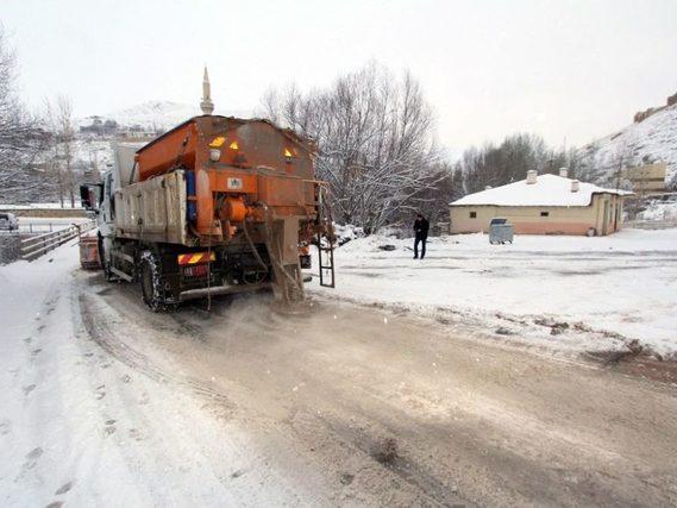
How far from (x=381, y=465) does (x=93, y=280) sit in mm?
11681

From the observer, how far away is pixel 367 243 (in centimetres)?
2059

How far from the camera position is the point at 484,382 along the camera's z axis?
4.27 metres

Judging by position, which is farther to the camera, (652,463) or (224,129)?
(224,129)

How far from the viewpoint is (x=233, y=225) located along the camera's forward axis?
671 centimetres

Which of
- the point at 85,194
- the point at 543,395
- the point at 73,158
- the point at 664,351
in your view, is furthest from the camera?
the point at 73,158

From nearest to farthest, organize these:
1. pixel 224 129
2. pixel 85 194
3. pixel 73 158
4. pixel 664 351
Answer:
pixel 664 351, pixel 224 129, pixel 85 194, pixel 73 158

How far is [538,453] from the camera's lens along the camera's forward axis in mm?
3038

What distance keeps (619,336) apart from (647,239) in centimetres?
2507

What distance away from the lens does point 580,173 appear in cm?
7015

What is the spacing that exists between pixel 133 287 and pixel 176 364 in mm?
6283

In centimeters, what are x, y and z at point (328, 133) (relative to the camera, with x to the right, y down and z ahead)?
(-60, -788, 2735)

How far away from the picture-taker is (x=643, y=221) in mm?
40783

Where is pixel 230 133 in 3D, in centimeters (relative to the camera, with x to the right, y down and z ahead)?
(-178, -198, 694)

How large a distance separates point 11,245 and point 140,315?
14.8 meters

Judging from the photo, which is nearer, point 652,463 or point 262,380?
point 652,463

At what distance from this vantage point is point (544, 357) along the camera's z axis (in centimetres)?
491

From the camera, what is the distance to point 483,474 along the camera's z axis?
283cm

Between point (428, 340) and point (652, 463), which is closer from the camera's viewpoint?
point (652, 463)

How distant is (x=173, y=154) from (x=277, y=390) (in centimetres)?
487

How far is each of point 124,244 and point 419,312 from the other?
23.1 ft

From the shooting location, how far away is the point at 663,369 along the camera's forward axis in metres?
4.49

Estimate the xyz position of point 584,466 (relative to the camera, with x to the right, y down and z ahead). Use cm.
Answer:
(173, 149, 286)
